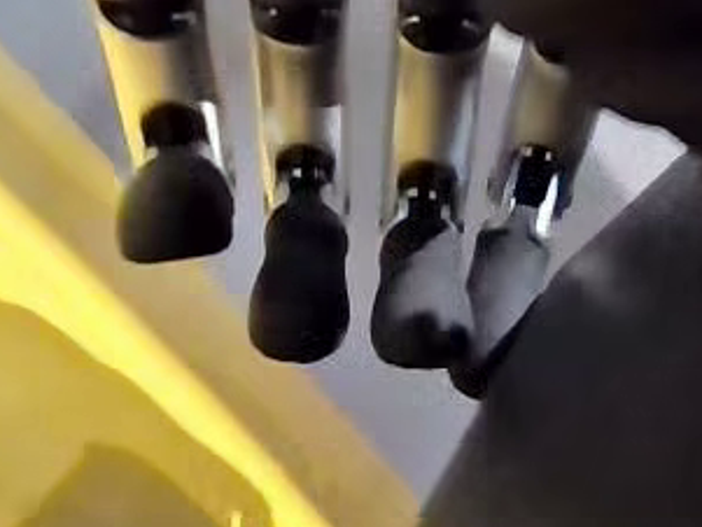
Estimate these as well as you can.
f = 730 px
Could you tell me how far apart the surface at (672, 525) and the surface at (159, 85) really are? 10.2 cm.
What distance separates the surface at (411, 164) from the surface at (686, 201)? 6.4 cm.
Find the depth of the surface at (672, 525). 6.7 cm.
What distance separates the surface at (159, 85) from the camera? 12.7 cm.
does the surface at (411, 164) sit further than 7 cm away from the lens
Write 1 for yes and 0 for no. 1
